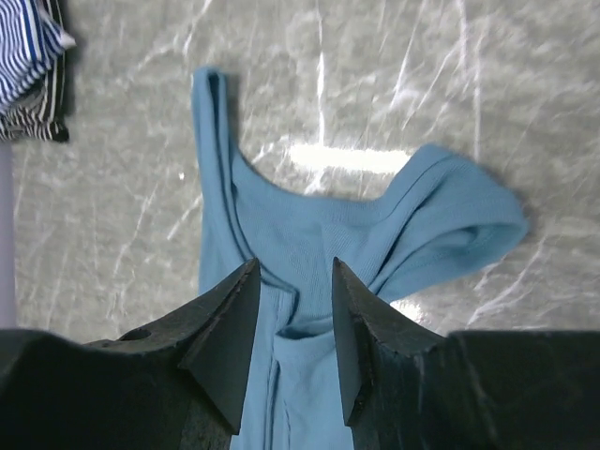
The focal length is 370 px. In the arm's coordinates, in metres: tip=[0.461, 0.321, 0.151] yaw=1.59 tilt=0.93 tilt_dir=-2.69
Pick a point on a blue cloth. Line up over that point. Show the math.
Blue cloth: pixel (442, 222)
Going straight down, the gripper lands at: (381, 242)
Offset right in the picture ≈ 0.040 m
Offset up in the picture ≈ 0.014 m
Picture right, in the arm's axes = (cos(yaw), sin(yaw)) = (cos(1.59), sin(1.59)) = (-0.019, 1.000)
Picture up, in the arm's axes = (-sin(yaw), cos(yaw)) = (-1.000, -0.019)
Move = offset right × picture right + offset up × picture up = 0.040 × (-0.019, 1.000) + 0.014 × (-1.000, -0.019) = (-0.015, 0.040) m
Goal = tip + move = (0.461, 0.321) + (-0.015, 0.040) = (0.446, 0.361) m
Distance to move = √((-0.015)² + 0.040²) = 0.043 m
Already lined up (within 0.02 m)? 0.043 ≥ 0.02, so no
